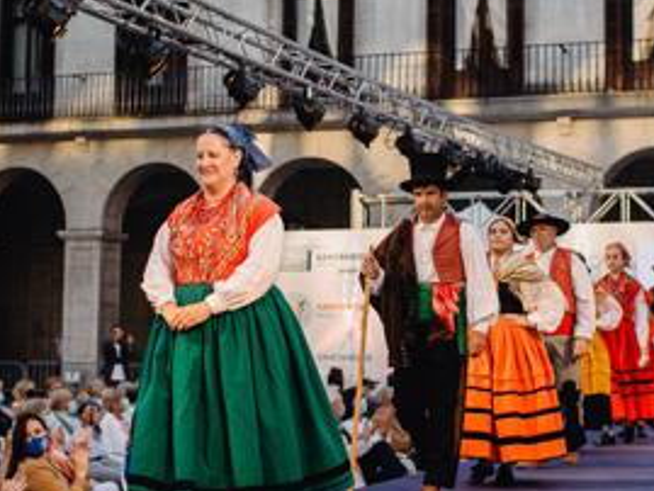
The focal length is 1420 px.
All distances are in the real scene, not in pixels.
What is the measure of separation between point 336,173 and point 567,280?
17125mm

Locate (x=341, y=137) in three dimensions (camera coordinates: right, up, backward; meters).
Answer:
(0.23, 1.71, -22.39)

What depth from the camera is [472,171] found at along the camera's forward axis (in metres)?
16.8

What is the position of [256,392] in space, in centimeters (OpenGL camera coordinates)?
(-23, -48, -468)

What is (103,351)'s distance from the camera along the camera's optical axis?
924 inches

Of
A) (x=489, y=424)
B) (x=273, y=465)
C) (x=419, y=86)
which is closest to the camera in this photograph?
(x=273, y=465)

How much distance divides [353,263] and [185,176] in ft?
28.6

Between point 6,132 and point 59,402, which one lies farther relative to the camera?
point 6,132

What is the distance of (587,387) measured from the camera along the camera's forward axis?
9.98 meters

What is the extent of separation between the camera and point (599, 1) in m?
21.1

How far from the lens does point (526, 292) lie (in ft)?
25.7

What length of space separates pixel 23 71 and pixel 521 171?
1102 centimetres

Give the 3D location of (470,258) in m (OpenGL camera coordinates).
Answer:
(0.68, -0.06, -6.70)

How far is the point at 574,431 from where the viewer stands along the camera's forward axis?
9.26 metres

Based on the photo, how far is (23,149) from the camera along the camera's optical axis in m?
24.7

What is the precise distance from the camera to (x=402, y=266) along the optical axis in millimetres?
6744

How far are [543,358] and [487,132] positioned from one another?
401 inches

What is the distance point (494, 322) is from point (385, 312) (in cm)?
59

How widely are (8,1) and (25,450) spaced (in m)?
18.8

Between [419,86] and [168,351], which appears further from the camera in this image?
[419,86]

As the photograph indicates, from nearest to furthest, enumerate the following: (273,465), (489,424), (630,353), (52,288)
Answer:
(273,465), (489,424), (630,353), (52,288)

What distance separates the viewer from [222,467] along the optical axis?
4634mm

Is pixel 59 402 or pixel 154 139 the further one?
pixel 154 139
